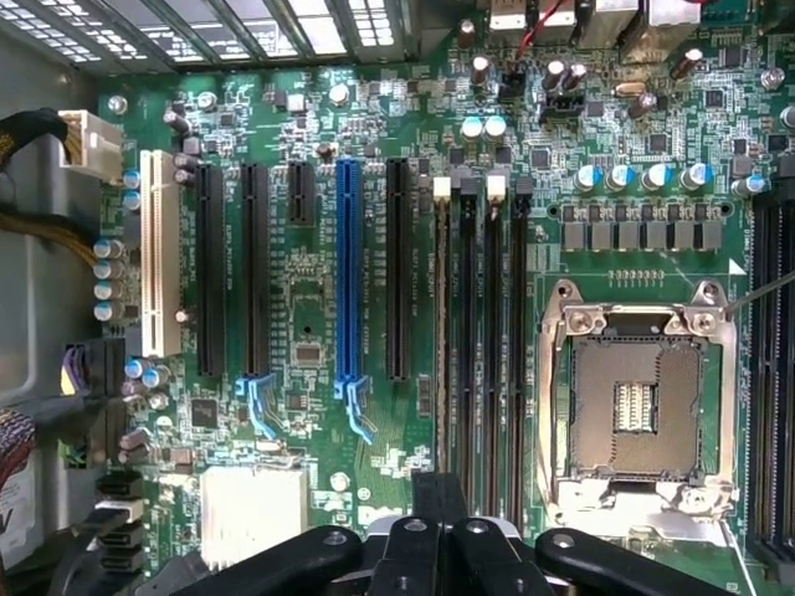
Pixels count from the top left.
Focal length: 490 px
Width across the processor socket, please.
Options: 7.8 cm | 12.2 cm | 19.0 cm
=> 7.8 cm
Measure how far the processor socket @ [636, 404] and the ram @ [441, 323] are from each other.
Options: 17.0 cm | 8.6 cm | 12.1 cm
=> 8.6 cm
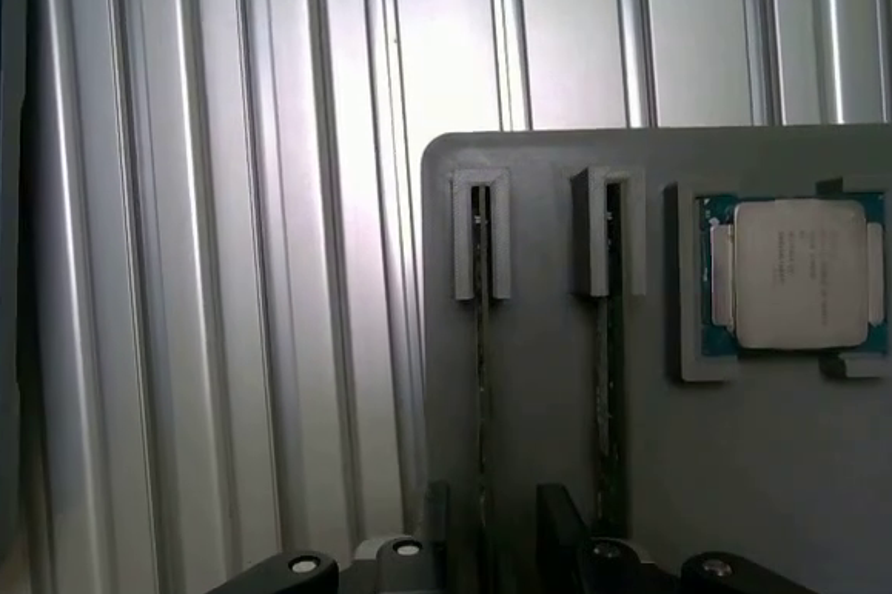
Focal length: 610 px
Width across the processor chip, please.
Options: 2.3 cm | 6.6 cm | 3.9 cm
=> 3.9 cm
Measure how far the grey holder plate @ [541, 439] and the processor chip @ [795, 276] are from each other.
Options: 5.9 cm | 8.6 cm
=> 8.6 cm
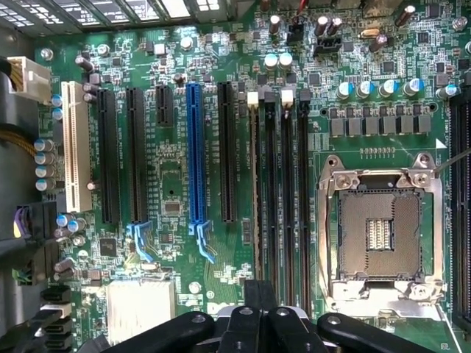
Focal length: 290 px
Width across the CPU socket, please.
Options: 1.6 cm | 3.6 cm | 7.8 cm
=> 7.8 cm
Measure how far the CPU socket @ [380, 229] and the motherboard @ [176, 184] are from each other.
Options: 19.8 cm | 13.7 cm
=> 13.7 cm
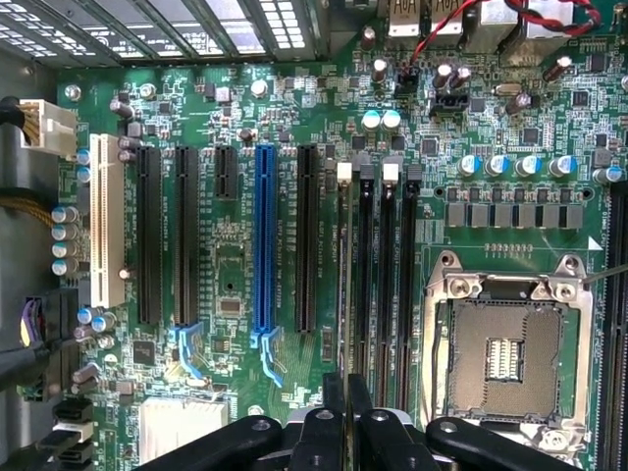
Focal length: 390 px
Width across the bare CPU socket, please.
Options: 4.9 cm | 2.4 cm | 1.2 cm
=> 4.9 cm
Measure how far the ram @ [343, 294] and the white latch @ [343, 173] are from each other.
Options: 11.4 cm | 5.9 cm
=> 5.9 cm
